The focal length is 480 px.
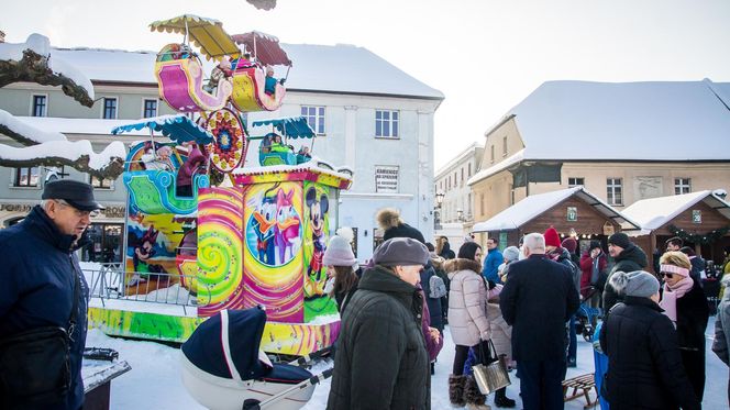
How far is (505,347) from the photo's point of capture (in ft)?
19.3

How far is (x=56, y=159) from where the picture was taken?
6.35m

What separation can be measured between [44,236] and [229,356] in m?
1.56

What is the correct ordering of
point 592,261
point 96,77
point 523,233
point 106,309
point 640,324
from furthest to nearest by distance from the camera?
point 96,77, point 523,233, point 592,261, point 106,309, point 640,324

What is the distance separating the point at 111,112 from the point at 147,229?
67.9ft

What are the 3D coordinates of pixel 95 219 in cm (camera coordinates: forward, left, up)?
(2506, 1400, -74)

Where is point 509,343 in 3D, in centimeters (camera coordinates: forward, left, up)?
(590, -177, -169)

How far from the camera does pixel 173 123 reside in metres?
7.36

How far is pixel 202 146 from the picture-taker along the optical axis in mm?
8812

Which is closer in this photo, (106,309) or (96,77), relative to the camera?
(106,309)

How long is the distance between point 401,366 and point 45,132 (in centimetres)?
634

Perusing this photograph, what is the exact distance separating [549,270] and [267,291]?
13.6 feet

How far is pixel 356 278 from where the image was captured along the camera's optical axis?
180 inches

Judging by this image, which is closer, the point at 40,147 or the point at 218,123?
the point at 40,147

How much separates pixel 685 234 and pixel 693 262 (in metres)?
7.09

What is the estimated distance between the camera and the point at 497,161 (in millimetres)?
30734

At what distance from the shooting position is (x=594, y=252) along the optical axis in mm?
9578

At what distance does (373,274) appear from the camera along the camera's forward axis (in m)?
2.69

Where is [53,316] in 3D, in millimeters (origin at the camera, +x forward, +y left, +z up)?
(2643, 1705, -607)

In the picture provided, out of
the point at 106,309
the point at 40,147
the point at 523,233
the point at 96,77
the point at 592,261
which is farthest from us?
the point at 96,77

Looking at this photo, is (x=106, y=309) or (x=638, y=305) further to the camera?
(x=106, y=309)

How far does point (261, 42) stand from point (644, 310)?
8236mm

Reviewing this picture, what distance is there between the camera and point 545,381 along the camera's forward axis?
15.3 feet
